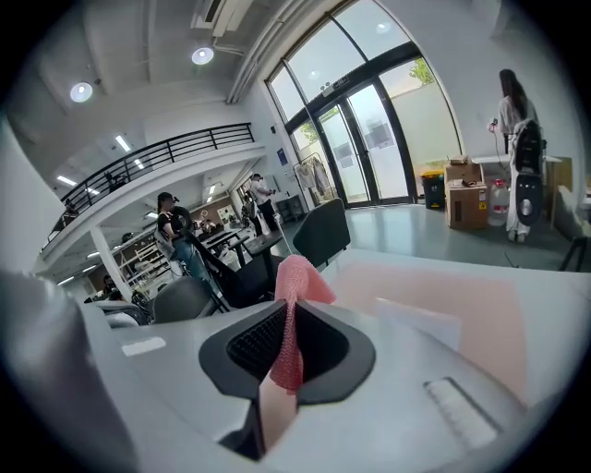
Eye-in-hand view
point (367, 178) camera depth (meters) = 2.5
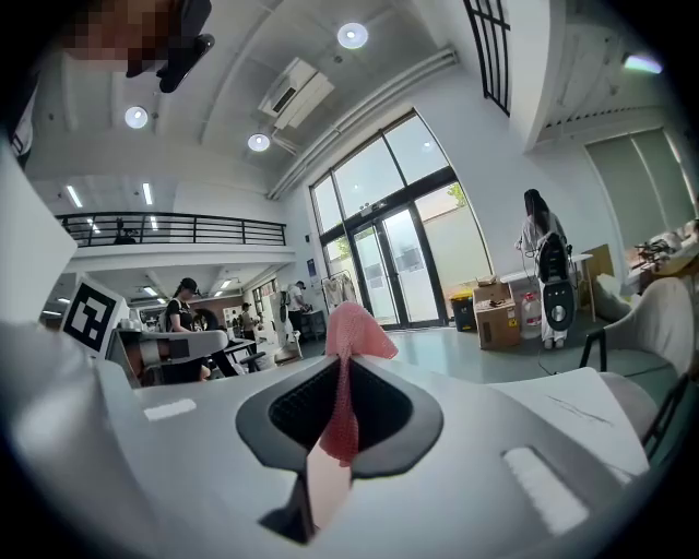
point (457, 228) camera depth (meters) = 2.4
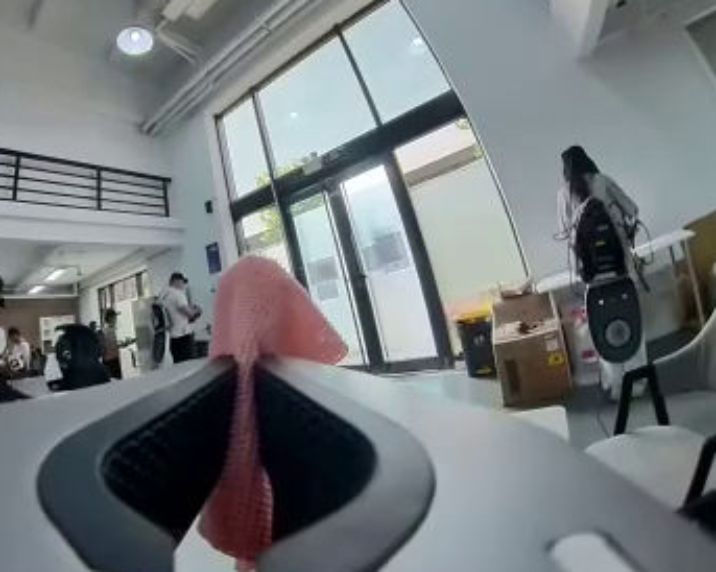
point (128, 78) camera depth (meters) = 3.8
